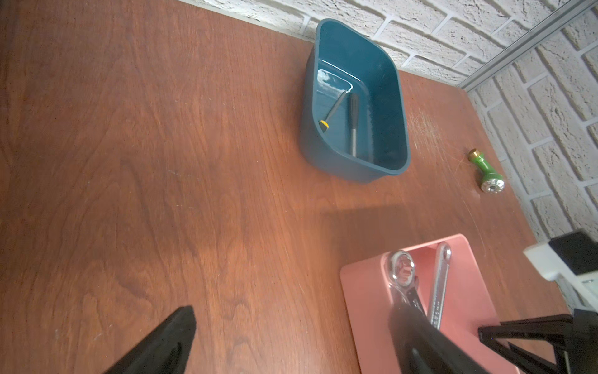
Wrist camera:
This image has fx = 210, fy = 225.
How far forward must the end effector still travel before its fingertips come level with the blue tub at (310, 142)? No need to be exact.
Approximately 0.22 meters
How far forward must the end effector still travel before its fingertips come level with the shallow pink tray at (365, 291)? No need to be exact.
Approximately 0.10 meters
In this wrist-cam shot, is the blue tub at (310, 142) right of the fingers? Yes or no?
Yes
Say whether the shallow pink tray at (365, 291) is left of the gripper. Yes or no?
No
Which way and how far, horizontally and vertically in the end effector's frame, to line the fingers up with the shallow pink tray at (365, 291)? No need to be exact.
0.08 meters right, then 0.11 meters down
